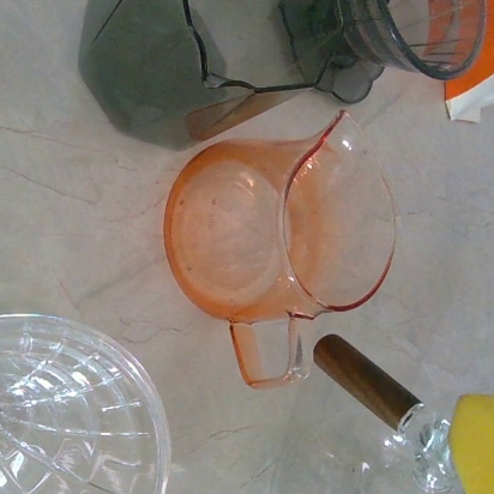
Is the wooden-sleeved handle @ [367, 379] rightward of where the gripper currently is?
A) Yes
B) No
A

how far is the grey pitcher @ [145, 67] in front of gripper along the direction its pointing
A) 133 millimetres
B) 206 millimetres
A

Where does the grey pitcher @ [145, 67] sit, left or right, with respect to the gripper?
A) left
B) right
A

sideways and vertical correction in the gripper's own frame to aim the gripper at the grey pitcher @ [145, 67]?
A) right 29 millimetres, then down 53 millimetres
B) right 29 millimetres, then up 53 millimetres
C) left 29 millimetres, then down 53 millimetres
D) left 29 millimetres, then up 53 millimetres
D

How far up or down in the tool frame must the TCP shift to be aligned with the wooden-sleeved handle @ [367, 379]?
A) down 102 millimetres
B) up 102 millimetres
A

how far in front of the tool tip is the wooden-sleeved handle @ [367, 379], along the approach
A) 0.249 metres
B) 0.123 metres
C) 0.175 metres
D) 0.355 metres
B

